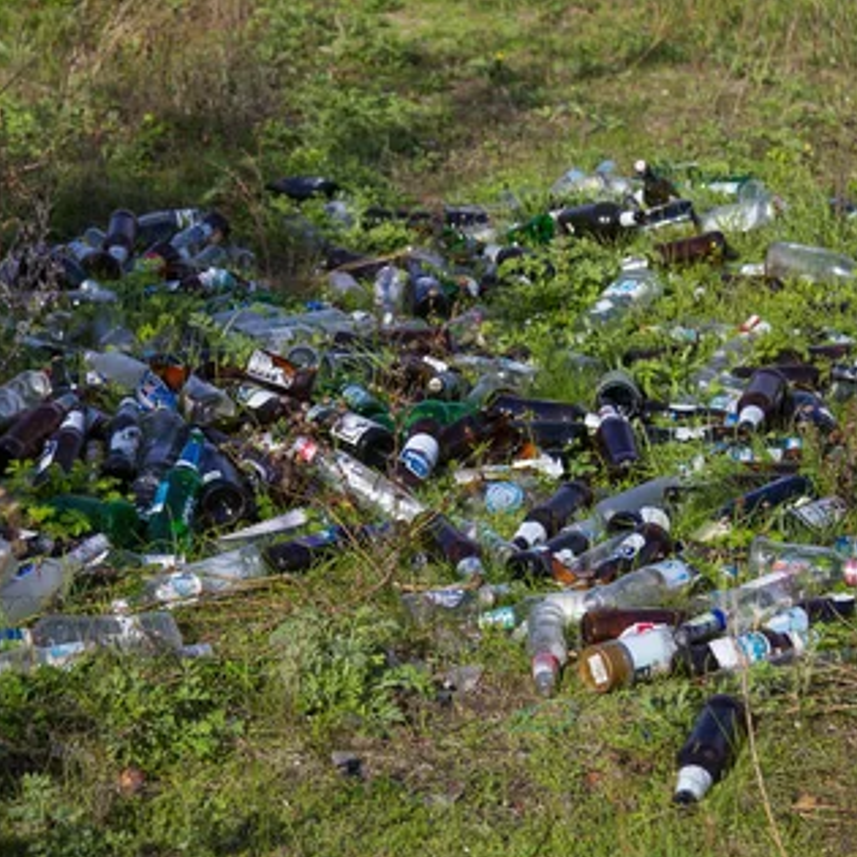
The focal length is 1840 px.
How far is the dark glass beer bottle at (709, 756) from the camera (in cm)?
428.1
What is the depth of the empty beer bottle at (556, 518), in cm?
538.7
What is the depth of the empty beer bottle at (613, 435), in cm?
576.6
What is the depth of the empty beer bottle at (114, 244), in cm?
727.0
